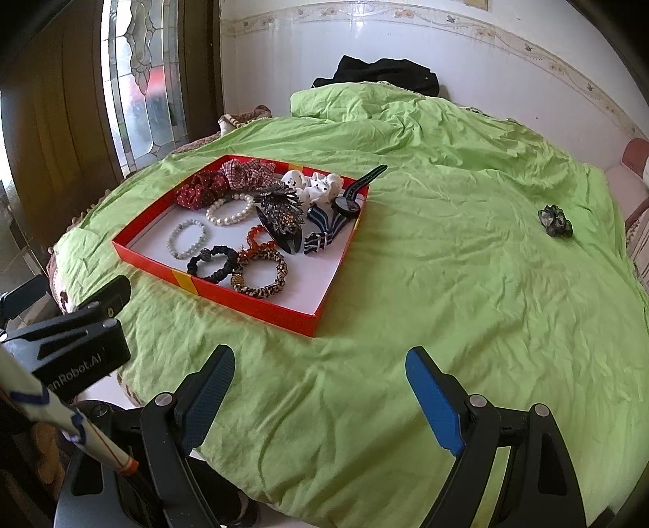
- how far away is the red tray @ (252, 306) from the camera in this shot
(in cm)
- The depth of the red tray @ (252, 306) is 19.4 cm.
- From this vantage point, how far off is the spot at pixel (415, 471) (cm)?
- From the lens, the spot at pixel (415, 471) is about 12.7 cm away.
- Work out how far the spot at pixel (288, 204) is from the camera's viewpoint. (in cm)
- In camera coordinates, the spot at pixel (288, 204) has a depth of 25.9 cm.
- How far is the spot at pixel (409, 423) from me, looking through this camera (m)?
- The range from the camera to the spot at pixel (409, 423) is 0.150 m.
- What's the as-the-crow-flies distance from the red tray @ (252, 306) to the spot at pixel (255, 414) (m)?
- The estimated distance from the spot at pixel (255, 414) to the red tray @ (252, 306) is 0.085 m.
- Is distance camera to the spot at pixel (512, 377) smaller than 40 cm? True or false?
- true
